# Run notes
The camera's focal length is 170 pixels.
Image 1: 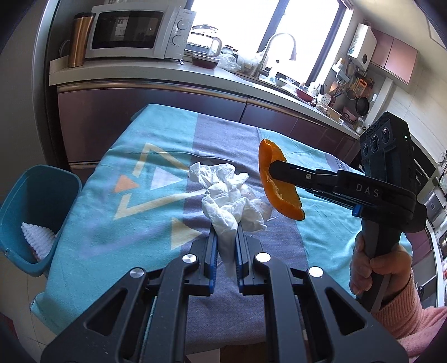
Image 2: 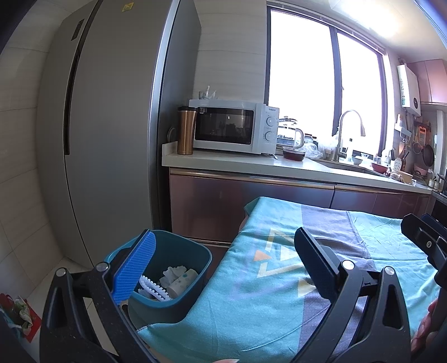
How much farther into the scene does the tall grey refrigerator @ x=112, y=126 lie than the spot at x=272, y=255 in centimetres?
23.9 centimeters
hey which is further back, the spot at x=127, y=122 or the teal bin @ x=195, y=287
the spot at x=127, y=122
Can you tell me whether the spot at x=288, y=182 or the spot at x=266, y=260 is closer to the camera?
the spot at x=266, y=260
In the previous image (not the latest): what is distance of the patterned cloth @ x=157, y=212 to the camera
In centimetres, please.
17.7 centimeters
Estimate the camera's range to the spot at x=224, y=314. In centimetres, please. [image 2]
15.8 centimeters
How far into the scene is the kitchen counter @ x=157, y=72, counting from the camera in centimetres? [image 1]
41.5 centimeters
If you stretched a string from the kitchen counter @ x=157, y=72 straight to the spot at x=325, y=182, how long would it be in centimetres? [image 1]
52.4 centimeters
